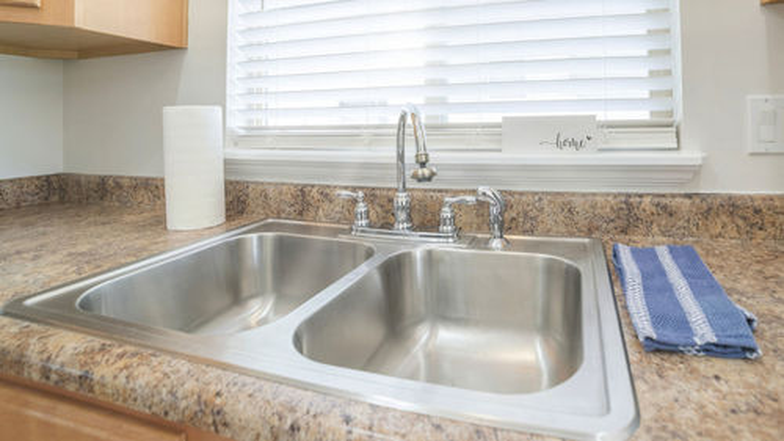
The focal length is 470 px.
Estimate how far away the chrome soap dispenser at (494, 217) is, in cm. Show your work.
Edges: (488, 186), (501, 249)
True size ~ 13.8 cm
Size in the image = sqrt((501 - 488)**2 + (249 - 186)**2) = 64 px
Distance from the camera = focal length * true size / size in the image = 470 * 13.8 / 64 = 101.3 cm
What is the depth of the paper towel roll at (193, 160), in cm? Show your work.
Edges: (192, 104), (195, 229)
True size ~ 31.4 cm
Size in the image = sqrt((195 - 192)**2 + (229 - 104)**2) = 125 px
Distance from the camera = focal length * true size / size in the image = 470 * 31.4 / 125 = 118.1 cm
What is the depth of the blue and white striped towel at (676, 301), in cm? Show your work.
Edges: (613, 246), (759, 355)
True size ~ 24.0 cm
Size in the image = sqrt((759 - 613)**2 + (355 - 246)**2) = 182 px
Distance from the camera = focal length * true size / size in the image = 470 * 24.0 / 182 = 62.0 cm
